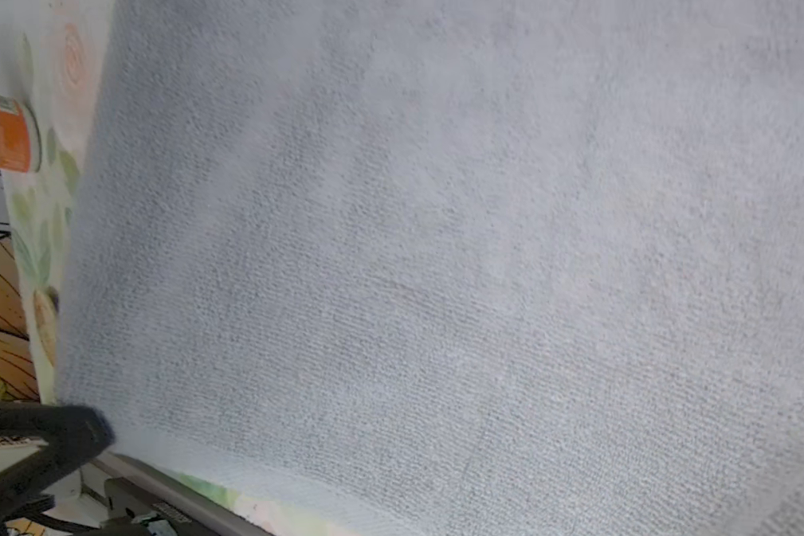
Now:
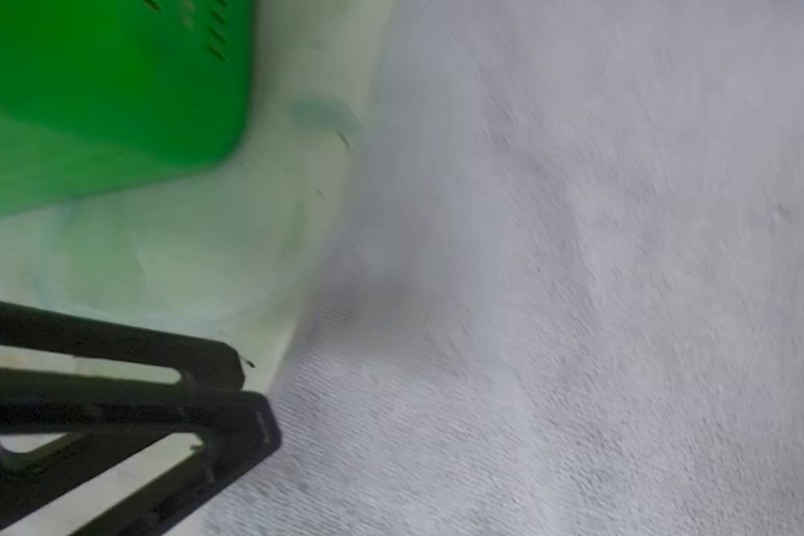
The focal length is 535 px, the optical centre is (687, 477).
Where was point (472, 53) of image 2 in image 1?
out of view
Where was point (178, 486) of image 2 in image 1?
moved
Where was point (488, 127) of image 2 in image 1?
out of view
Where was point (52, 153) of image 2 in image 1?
out of view
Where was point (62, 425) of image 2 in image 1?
moved
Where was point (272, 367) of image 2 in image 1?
out of view
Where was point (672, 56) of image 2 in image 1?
out of view
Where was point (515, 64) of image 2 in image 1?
out of view
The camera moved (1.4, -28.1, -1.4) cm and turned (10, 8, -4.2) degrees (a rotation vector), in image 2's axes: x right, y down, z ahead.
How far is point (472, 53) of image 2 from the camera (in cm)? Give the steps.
In image 1: out of view, so can't triangulate
Depth by eye ≈ 20.2 cm
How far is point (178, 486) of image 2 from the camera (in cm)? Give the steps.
In image 1: it moved, so can't triangulate
Depth by eye ≈ 13.2 cm
